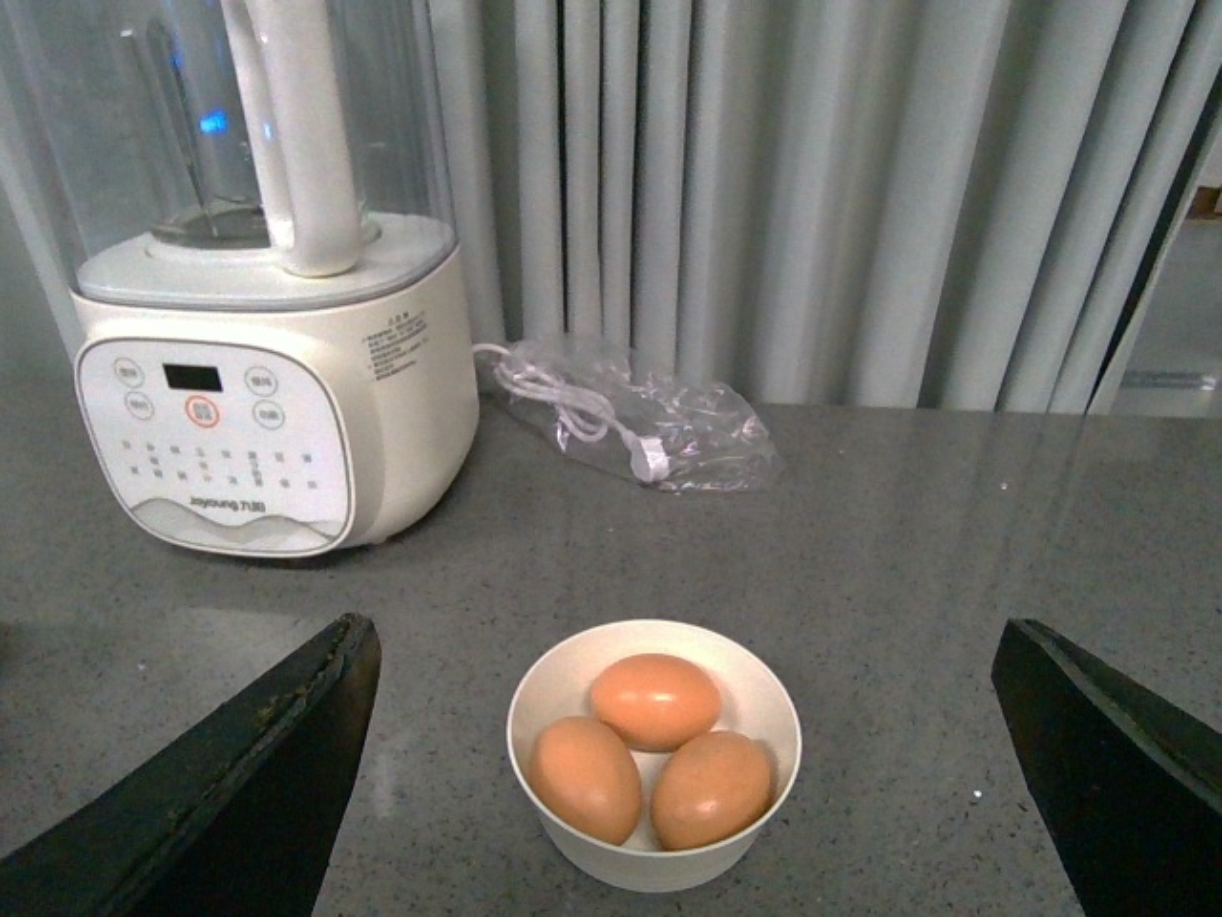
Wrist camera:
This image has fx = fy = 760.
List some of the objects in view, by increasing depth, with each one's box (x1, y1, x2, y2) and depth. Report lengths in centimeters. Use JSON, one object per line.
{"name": "brown egg", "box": [651, 732, 771, 850], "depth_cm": 28.4}
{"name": "brown egg", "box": [527, 716, 643, 844], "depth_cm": 29.3}
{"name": "brown egg", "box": [590, 653, 722, 751], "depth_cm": 32.4}
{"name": "white bowl", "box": [506, 619, 802, 892], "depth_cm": 33.2}
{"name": "white soymilk maker", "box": [6, 0, 477, 558], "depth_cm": 43.4}
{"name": "clear plastic bag", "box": [475, 336, 783, 491], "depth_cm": 60.5}
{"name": "gray curtain", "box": [432, 0, 1222, 413], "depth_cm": 60.5}
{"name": "white power cord", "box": [472, 344, 670, 483], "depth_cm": 60.6}

